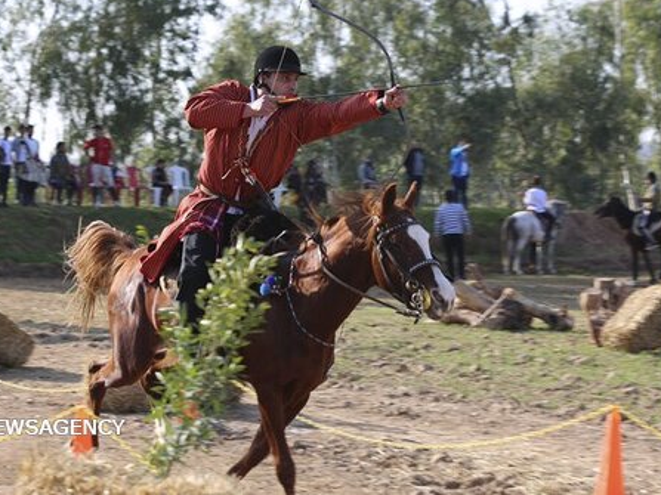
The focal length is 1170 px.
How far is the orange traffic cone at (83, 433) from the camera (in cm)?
857.8
